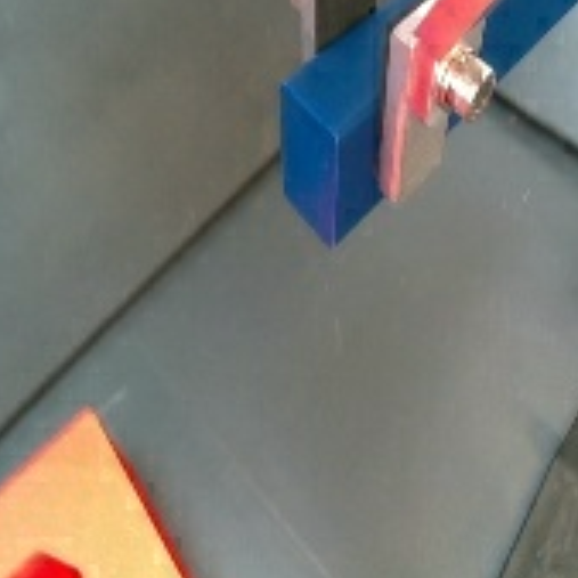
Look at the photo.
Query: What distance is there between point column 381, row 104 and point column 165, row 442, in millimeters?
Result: 187 millimeters.
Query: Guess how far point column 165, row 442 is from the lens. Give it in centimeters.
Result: 27.3 centimeters.
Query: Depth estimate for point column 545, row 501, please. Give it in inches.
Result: 9.6 inches.
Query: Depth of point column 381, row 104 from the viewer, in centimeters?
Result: 13.2 centimeters.
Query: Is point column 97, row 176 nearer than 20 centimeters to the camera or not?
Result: Nope.
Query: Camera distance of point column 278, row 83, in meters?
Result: 0.335 meters.
